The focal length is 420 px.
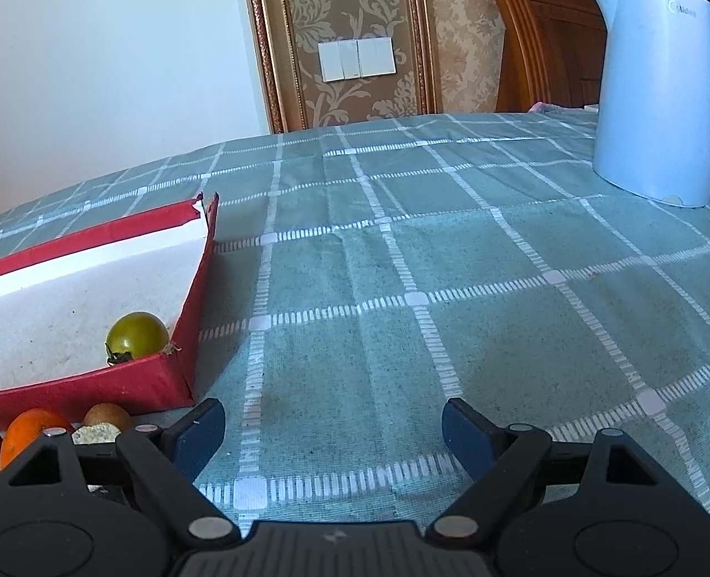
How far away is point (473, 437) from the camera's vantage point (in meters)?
0.104

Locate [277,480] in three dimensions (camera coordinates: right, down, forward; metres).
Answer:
(-0.029, 0.073, 0.146)

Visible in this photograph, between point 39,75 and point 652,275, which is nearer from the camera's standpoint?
point 652,275

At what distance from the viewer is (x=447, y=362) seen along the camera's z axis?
7.62 inches

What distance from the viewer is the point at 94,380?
15.6cm

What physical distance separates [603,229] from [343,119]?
2.339 feet

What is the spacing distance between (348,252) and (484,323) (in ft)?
0.373

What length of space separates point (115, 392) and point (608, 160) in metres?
0.466

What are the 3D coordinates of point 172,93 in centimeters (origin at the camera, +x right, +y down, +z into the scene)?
(-39.0, -43.0, 77.6)

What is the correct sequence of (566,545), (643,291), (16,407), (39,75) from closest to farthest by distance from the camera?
(566,545) → (16,407) → (643,291) → (39,75)

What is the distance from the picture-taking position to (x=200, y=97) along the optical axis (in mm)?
807

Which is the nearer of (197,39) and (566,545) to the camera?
(566,545)

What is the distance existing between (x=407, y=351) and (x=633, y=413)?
0.115m

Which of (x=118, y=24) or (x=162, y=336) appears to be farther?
(x=118, y=24)

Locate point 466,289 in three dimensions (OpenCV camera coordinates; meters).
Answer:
(0.066, 0.000, 0.241)

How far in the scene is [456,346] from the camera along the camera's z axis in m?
0.202

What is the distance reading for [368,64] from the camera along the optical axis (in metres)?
0.840

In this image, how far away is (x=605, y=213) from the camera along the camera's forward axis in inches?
12.34

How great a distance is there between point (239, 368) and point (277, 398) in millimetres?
30

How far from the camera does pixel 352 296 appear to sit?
245 mm

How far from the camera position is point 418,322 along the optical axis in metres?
0.221

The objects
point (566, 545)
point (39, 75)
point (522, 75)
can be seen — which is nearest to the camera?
point (566, 545)

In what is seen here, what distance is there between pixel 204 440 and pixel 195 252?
0.229 metres
